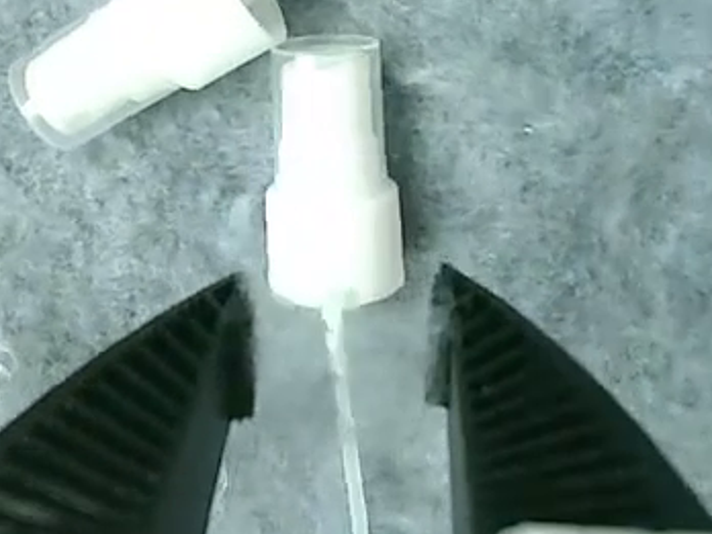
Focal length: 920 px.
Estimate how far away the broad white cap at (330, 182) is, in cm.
14.5
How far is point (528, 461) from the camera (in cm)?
9.1
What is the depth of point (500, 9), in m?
0.146
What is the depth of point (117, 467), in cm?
9.4
